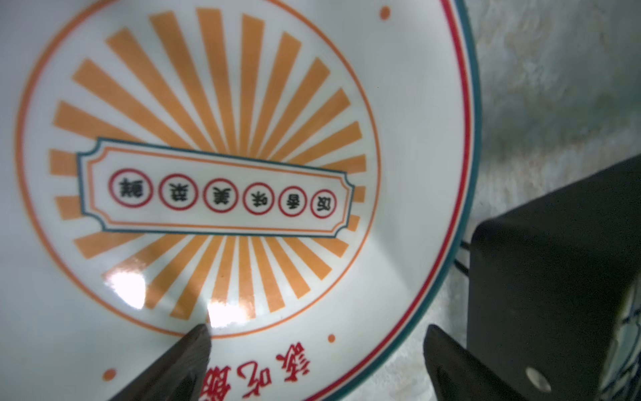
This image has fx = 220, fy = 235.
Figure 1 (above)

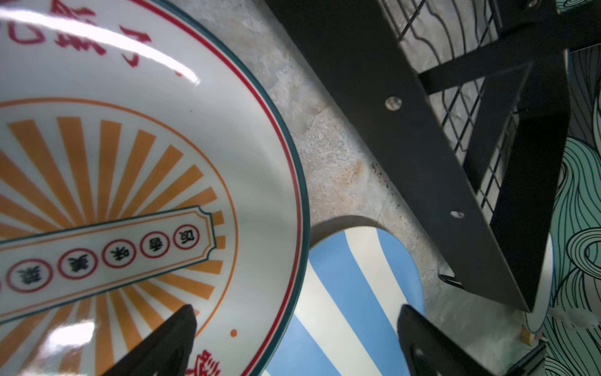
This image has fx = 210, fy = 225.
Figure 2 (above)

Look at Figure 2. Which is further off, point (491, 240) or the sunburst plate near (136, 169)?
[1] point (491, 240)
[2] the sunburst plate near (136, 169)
[1] point (491, 240)
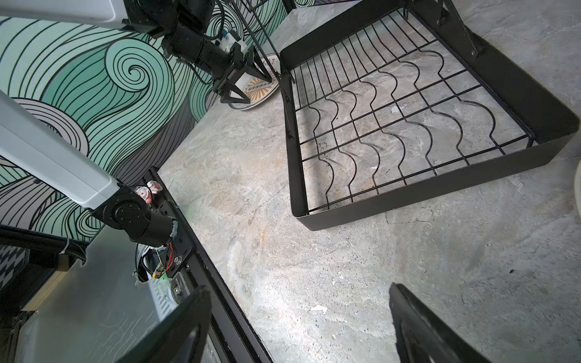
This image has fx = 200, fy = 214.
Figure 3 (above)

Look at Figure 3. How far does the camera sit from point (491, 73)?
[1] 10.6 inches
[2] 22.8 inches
[1] 10.6 inches
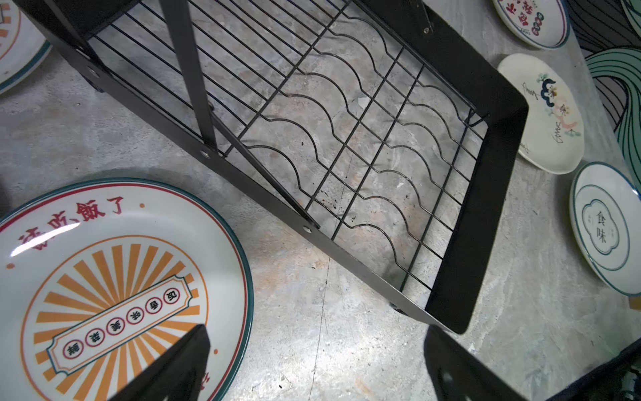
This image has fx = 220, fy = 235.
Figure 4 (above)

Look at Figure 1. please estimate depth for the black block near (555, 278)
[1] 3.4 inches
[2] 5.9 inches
[1] 3.4 inches
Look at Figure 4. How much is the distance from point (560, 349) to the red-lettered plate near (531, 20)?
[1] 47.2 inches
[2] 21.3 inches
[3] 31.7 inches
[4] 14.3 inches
[2] 21.3 inches
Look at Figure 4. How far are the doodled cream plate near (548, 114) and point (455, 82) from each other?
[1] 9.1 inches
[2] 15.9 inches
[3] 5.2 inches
[1] 9.1 inches
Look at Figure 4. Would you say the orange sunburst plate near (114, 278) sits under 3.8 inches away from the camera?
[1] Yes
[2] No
[2] No
